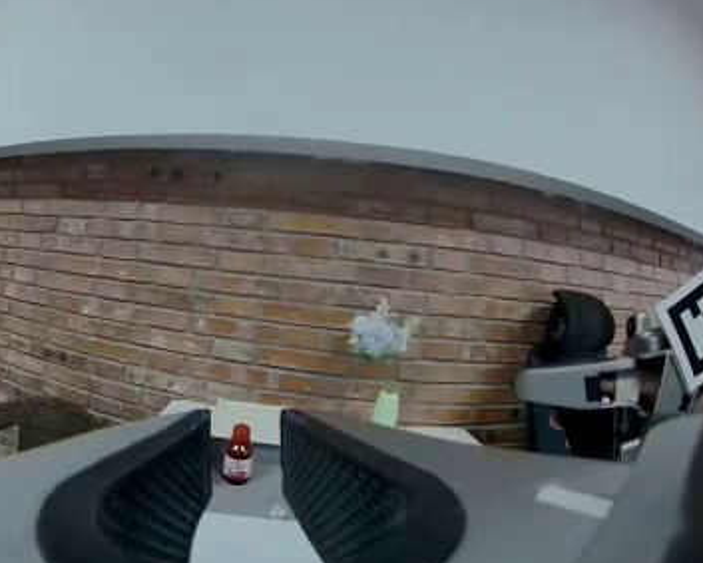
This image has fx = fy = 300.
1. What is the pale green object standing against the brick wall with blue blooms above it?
It looks like a vase holding flowers.
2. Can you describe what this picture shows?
A gripper's two dark ridged fingers reach toward a small red bottle on a grey surface, with flowers in a pale green vase, a brick wall and some robotic equipment beyond.
3. Does the gap between the lens and the spot at pixel (134, 70) exceed 110 cm? (Y/N)
N
4. 30 cm — is the spot at pixel (216, 164) closer than that to the camera? (Y/N)
N
5. Is the spot near (239, 454) in excess of 100 cm from the lens? (Y/N)
N
6. quick q: the spot at pixel (494, 213) farther from cam than the spot at pixel (188, 100)? (Y/N)
Y
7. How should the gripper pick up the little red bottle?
Close the fingers gently around the sides of its body and keep it upright while lifting.
